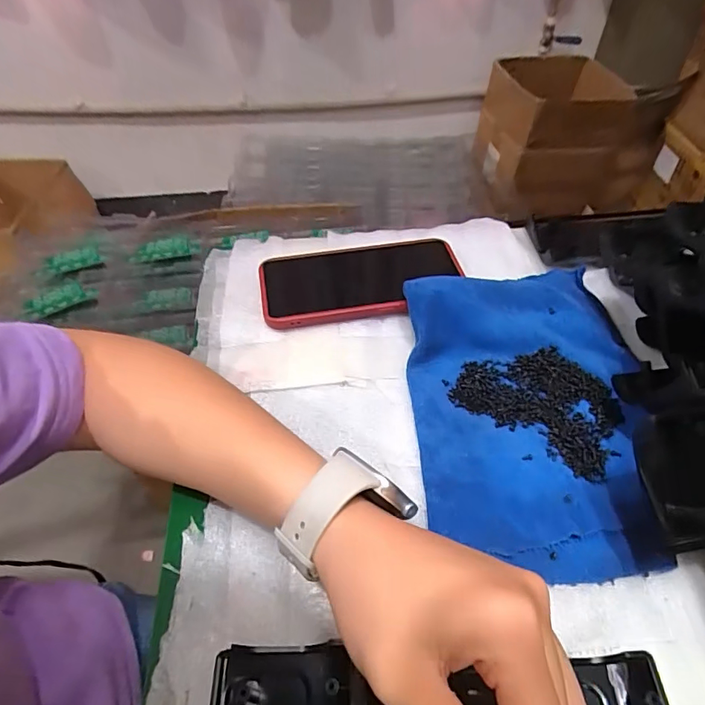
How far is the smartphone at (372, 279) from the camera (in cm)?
39.8
